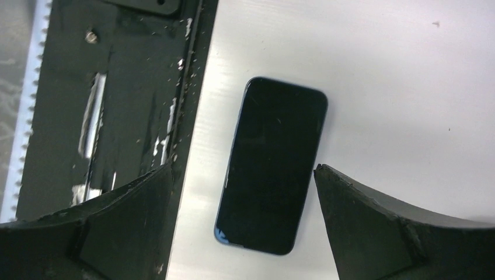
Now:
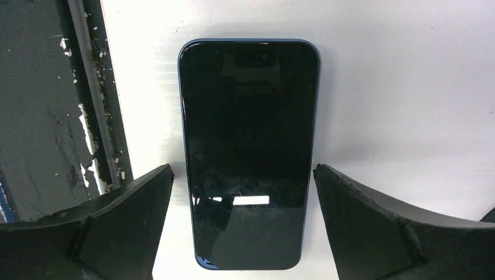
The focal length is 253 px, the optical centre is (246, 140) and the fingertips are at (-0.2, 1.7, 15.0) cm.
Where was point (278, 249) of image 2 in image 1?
[278, 235]
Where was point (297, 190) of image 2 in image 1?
[299, 186]
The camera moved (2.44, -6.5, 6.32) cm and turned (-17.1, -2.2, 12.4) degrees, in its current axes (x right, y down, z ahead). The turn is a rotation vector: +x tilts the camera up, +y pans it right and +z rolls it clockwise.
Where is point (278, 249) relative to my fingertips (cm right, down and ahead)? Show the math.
In image 1: (278, 235)
Lens distortion: small
Corrected for the turn = (278, 235) rotated by (17.1, 2.2, -12.4) degrees = (297, 147)
Disparity in y = 147 − 249 = -102 px
Pixels from centre = 147 − 140 = 7 px
Depth = (focal length × move down − pixels from centre × move ahead) / disparity = (253 × (-6.5) − 7 × 6.32) / (-102) = (-1644.5 − 44.24) / (-102) = -1688.74 / (-102) = 16.6 cm
Right of the camera = (x − centre x) × depth / focal length = (278 − 246) × 16.6 / 253 = 2.1 cm
Down from the camera = (y − centre y) × depth / focal length = (249 − 140) × 16.6 / 253 = 7.2 cm
Offset = (right, down, depth) − fingertips = (2.1, 7.2, 16.6) − (-0.2, 1.7, 15.0) = (2.3, 5.5, 1.6) cm
Between the fingers? no
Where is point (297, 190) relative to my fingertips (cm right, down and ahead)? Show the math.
In image 1: (299, 186)
Lens distortion: small
Corrected for the turn = (299, 186) rotated by (17.1, 2.2, -12.4) degrees = (310, 97)
Disparity in y = 97 − 190 = -93 px
Pixels from centre = 97 − 140 = -43 px
Depth = (focal length × move down − pixels from centre × move ahead) / disparity = (253 × (-6.5) − (-43) × 6.32) / (-93) = (-1644.5 − (-271.76)) / (-93) = -1372.74 / (-93) = 14.8 cm
Right of the camera = (x − centre x) × depth / focal length = (297 − 246) × 14.8 / 253 = 3.0 cm
Down from the camera = (y − centre y) × depth / focal length = (190 − 140) × 14.8 / 253 = 2.9 cm
Offset = (right, down, depth) − fingertips = (3.0, 2.9, 14.8) − (-0.2, 1.7, 15.0) = (3.2, 1.2, -0.2) cm
Between the fingers? maybe
